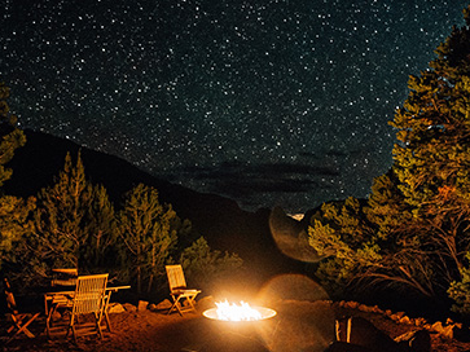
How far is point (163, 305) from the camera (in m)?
8.062
